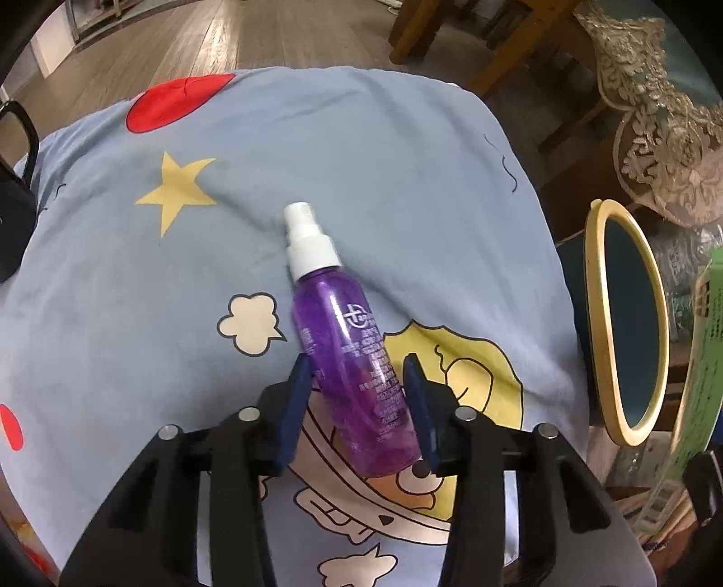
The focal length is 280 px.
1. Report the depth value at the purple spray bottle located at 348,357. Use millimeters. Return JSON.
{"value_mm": 105}
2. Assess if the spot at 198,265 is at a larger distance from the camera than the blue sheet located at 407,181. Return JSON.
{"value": false}
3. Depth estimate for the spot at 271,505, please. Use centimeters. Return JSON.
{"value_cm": 10.4}
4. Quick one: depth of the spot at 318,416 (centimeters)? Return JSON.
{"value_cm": 12.1}
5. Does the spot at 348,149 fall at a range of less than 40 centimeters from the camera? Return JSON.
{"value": true}
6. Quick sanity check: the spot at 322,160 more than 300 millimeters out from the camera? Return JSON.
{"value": false}
